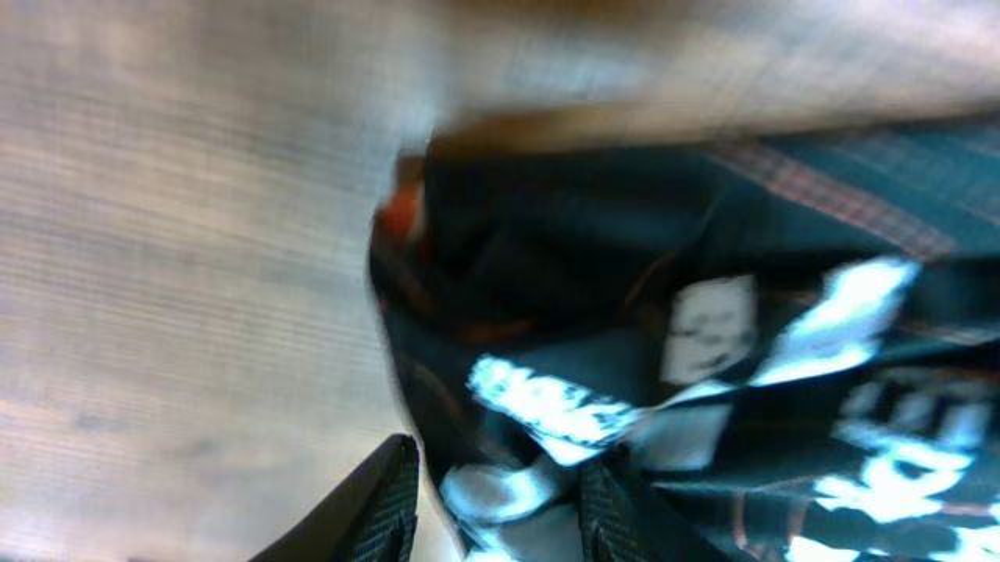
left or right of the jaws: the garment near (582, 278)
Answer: Right.
